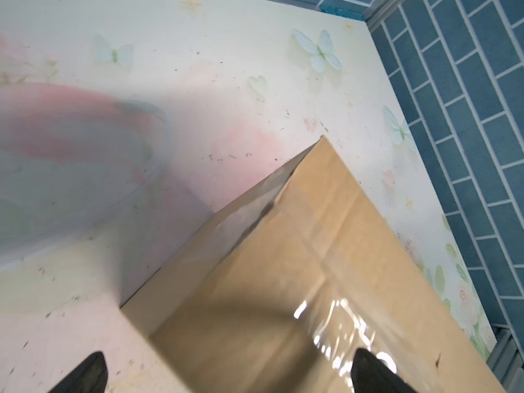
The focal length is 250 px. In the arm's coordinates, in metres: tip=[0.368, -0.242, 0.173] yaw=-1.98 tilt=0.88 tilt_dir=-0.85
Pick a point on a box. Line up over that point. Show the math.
Box: pixel (278, 301)
Going straight down, the gripper lands at: (141, 326)
Gap right in the picture ≈ 0.018 m
Gap up in the picture ≈ 0.020 m
Picture right, in the arm's axes = (cos(yaw), sin(yaw)) = (cos(-1.98), sin(-1.98)) = (-0.398, -0.917)
Picture up, in the arm's axes = (-sin(yaw), cos(yaw)) = (0.917, -0.398)
Move = gap right × picture right + gap up × picture up = 0.018 × (-0.398, -0.917) + 0.020 × (0.917, -0.398) = (0.011, -0.024) m
Goal = tip + move = (0.368, -0.242) + (0.011, -0.024) = (0.379, -0.266) m
Distance to move = √(0.011² + (-0.024)²) = 0.026 m
Lined up to begin with (within 0.02 m)? 0.026 ≥ 0.02, so no
